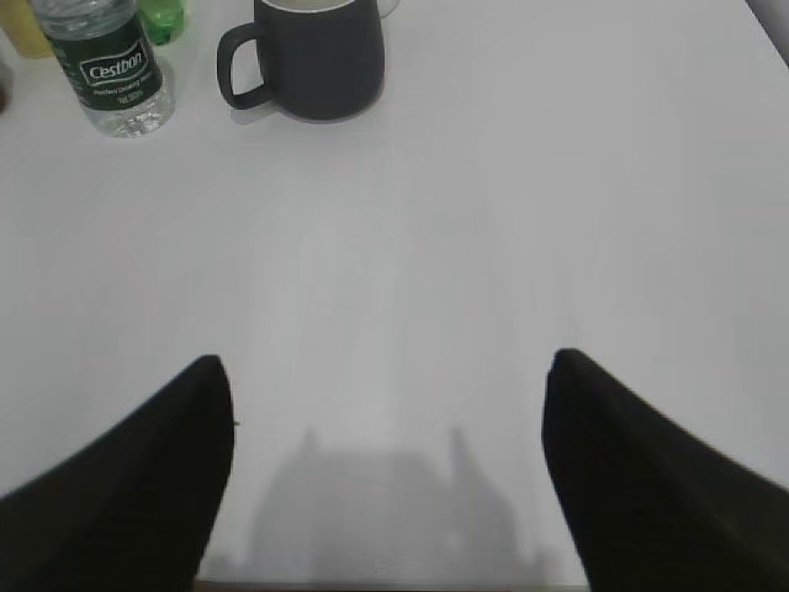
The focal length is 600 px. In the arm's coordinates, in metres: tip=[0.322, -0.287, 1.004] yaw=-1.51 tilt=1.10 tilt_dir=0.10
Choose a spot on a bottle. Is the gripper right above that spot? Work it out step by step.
Bottle: pixel (102, 49)
Spot straight below the gripper: (422, 587)
Error right in the picture ≈ -0.174 m
Error up in the picture ≈ 0.281 m
Picture right, in the arm's axes = (cos(yaw), sin(yaw)) = (cos(-1.51), sin(-1.51)) = (0.061, -0.998)
Picture up, in the arm's axes = (-sin(yaw), cos(yaw)) = (0.998, 0.061)
Move = error right × picture right + error up × picture up = -0.174 × (0.061, -0.998) + 0.281 × (0.998, 0.061) = (0.270, 0.191) m
Target = tip + move = (0.322, -0.287) + (0.270, 0.191) = (0.592, -0.096) m
Length of the move = √(0.270² + 0.191²) = 0.331 m
Lined up (within 0.02 m)? 0.331 ≥ 0.02, so no
